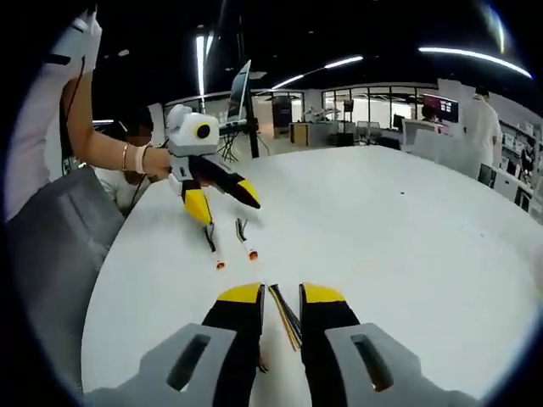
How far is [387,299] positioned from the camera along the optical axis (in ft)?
0.426

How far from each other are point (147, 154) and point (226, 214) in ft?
0.600

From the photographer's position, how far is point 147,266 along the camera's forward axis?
183mm

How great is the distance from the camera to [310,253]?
0.662ft

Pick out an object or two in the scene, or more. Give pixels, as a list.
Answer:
- grey chair [47,254]

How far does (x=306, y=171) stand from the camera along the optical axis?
481 mm

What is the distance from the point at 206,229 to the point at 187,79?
17.176ft

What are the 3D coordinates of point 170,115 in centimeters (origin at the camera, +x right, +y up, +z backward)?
(-16.2, 13.7, -20.8)

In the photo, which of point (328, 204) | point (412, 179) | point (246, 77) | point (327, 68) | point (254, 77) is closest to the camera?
point (328, 204)

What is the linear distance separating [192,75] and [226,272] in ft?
17.102

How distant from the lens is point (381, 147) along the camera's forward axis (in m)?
0.854

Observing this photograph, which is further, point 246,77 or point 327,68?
point 327,68

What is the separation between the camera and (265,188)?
15.34 inches

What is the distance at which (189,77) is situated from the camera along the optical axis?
3.393 metres

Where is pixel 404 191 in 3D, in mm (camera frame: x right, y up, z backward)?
(291, 36, -338)

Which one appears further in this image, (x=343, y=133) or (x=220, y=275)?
(x=343, y=133)

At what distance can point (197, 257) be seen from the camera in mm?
204

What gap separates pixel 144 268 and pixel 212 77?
5442mm
